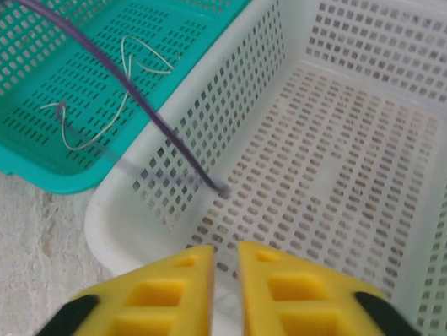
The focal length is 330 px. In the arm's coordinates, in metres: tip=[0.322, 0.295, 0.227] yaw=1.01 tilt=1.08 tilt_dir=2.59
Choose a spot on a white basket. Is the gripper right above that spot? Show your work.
White basket: at (221, 100)
Spot straight below the gripper: (228, 313)
Error right in the image ≈ -0.004 m
Error up in the image ≈ 0.179 m
Image right, in the arm's axes = (cos(yaw), sin(yaw)) = (cos(1.01), sin(1.01)) = (0.532, 0.847)
Image up, in the arm's axes = (-sin(yaw), cos(yaw)) = (-0.847, 0.532)
Move = error right * image right + error up * image up = -0.004 * (0.532, 0.847) + 0.179 * (-0.847, 0.532) = (-0.154, 0.092) m
Goal = tip + move = (0.322, 0.295) + (-0.154, 0.092) = (0.168, 0.387) m
Distance to move = sqrt((-0.154)^2 + 0.092^2) = 0.179 m
Lined up (within 0.02 m)? 0.179 >= 0.02, so no
